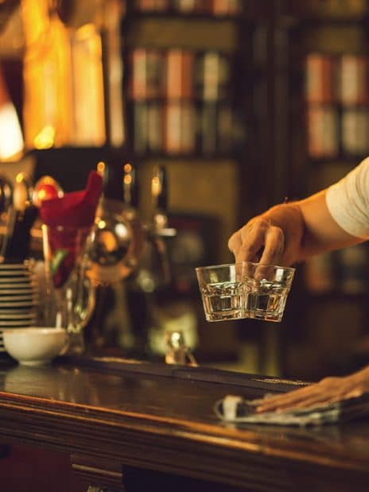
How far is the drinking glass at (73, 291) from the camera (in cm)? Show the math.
Edge pixels: (76, 233), (82, 351)
True size: about 26.9 cm
Size in the image = sqrt((82 - 76)^2 + (351 - 233)^2) = 118 px
Focal length: about 1160 px
Depth = focal length * true size / size in the image = 1160 * 26.9 / 118 = 264.4 cm
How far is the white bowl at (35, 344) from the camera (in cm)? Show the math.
Edge pixels: (3, 344), (67, 344)
True size: about 13.1 cm
Size in the image = 67 - 3 = 64 px
Depth = focal length * true size / size in the image = 1160 * 13.1 / 64 = 237.4 cm
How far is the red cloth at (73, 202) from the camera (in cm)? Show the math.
Edge pixels: (40, 218), (103, 181)
True size: about 16.8 cm
Size in the image = sqrt((103 - 40)^2 + (218 - 181)^2) = 73 px
Depth = focal length * true size / size in the image = 1160 * 16.8 / 73 = 267.0 cm
